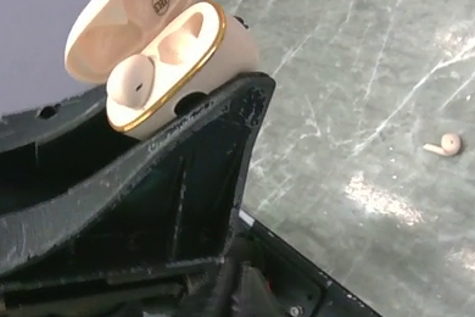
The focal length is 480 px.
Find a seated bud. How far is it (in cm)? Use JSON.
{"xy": [137, 79], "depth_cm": 15.5}
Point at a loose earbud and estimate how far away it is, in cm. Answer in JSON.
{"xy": [445, 145], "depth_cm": 39.7}
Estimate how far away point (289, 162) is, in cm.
51.3
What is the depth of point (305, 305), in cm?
49.4
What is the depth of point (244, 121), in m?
0.16
